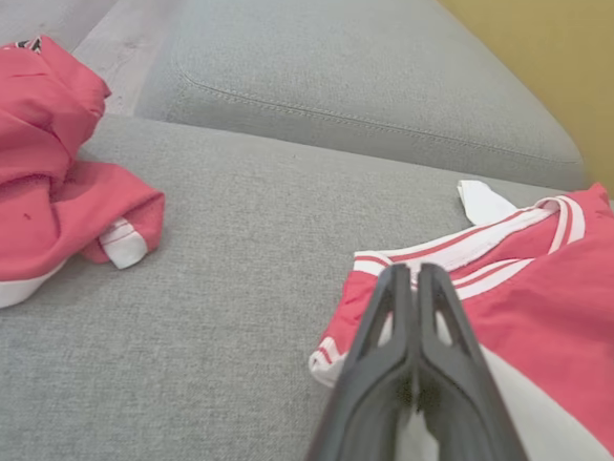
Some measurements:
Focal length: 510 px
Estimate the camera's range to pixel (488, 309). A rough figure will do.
23cm, roughly.
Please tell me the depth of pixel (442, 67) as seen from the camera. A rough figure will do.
Maybe 68cm.
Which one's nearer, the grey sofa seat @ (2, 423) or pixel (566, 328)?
Should be the grey sofa seat @ (2, 423).
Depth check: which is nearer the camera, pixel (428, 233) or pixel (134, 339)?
It looks like pixel (134, 339) is nearer.
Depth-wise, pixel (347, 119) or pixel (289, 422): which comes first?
Pretty sure it's pixel (289, 422).
